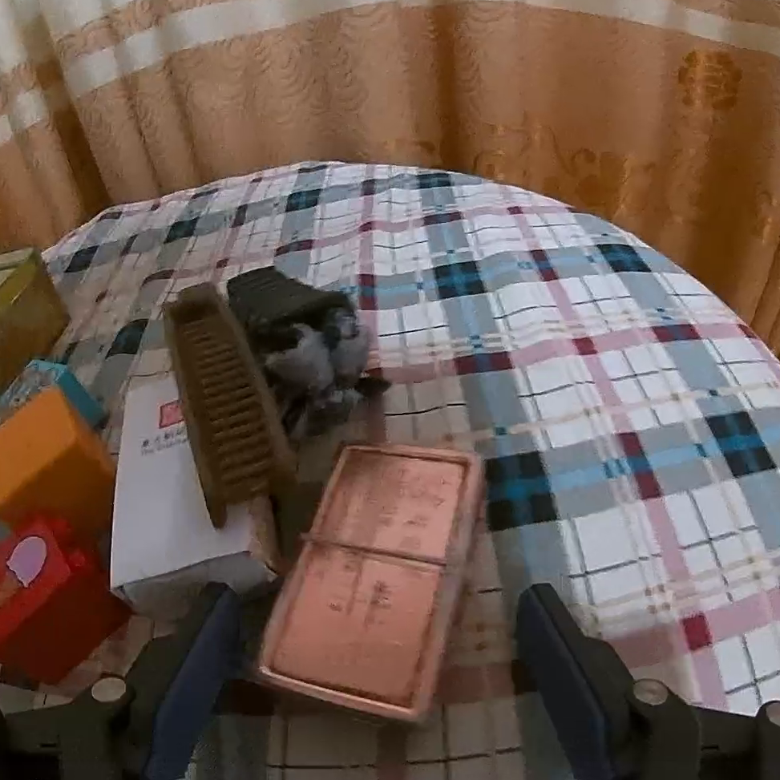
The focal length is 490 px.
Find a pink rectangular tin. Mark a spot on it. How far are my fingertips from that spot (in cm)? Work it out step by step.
Where the fingertips would meet: at (380, 597), depth ≈ 12.9 cm
Pink rectangular tin: at (363, 612), depth ≈ 11.0 cm
Ahead = object depth − fingertip depth = 11.0 − 12.9 = -1.9 cm
Right of the fingertips ≈ -0.4 cm
Down from the fingertips ≈ -0.2 cm
Straight-line distance = √(ahead² + right² + down²) = √((-1.9)² + (-0.4)² + (-0.2)²) = 2.0 cm
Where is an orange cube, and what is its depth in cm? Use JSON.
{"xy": [47, 464], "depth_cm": 12.3}
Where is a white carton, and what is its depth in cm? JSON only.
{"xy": [167, 547], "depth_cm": 11.6}
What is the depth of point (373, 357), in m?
0.185
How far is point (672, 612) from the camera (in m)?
0.108
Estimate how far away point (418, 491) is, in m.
0.128
